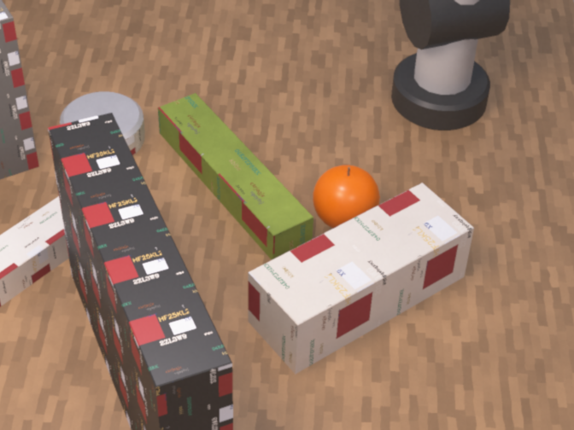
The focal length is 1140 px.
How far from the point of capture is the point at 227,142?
115.4 cm

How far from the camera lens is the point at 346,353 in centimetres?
101.5

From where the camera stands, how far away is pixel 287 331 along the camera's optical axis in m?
0.973

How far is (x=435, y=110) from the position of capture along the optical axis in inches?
47.62

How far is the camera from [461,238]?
3.389ft

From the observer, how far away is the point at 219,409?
0.808 m

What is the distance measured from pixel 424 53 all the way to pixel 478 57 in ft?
0.494

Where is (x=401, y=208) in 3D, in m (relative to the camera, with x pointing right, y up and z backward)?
(0.105, 0.006, -1.049)

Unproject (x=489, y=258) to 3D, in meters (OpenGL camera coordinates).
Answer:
(0.195, -0.043, -1.101)

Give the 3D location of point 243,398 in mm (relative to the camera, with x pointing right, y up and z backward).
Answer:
(-37, -157, -978)

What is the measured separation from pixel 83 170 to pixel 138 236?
8.7 centimetres

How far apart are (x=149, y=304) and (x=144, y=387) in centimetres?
5.9

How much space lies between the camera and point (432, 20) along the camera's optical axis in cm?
113.0

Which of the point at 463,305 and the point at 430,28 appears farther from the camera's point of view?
the point at 430,28

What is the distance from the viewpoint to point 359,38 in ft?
4.416

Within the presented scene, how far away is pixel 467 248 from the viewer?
41.42 inches

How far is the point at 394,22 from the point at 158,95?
0.308 m

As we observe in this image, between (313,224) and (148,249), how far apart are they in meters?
0.308

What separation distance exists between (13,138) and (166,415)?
44.8 cm
